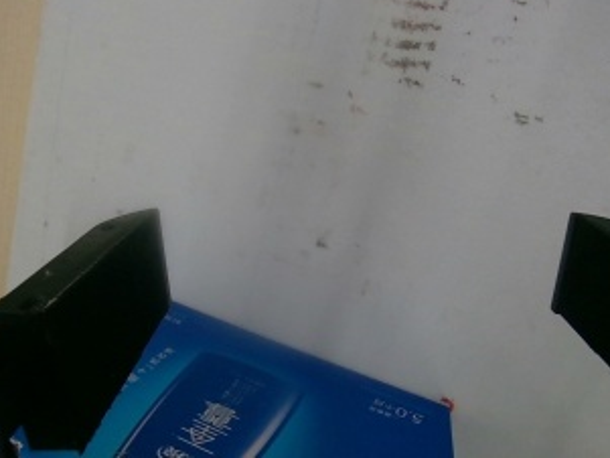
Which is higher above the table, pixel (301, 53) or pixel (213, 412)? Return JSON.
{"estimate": "pixel (213, 412)"}

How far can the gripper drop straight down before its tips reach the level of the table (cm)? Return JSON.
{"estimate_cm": 17.2}

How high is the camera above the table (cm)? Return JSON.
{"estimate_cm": 28.3}

